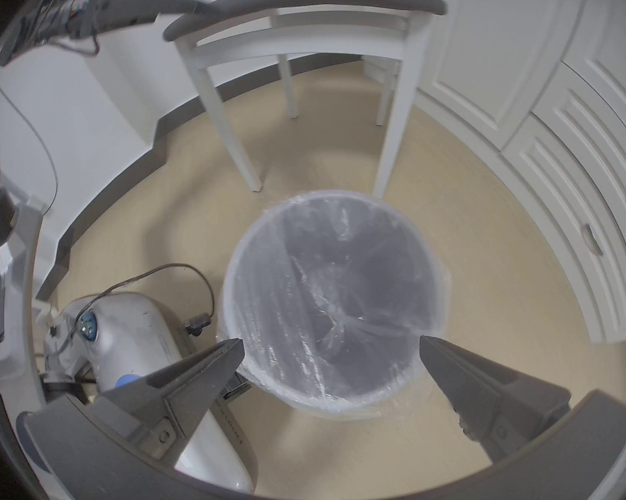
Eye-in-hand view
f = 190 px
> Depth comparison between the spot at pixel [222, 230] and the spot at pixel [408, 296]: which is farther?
the spot at pixel [222, 230]
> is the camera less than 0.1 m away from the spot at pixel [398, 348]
no
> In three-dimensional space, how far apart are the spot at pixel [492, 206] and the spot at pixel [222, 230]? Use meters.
about 0.805 m
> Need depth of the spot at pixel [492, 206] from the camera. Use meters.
about 0.435 m
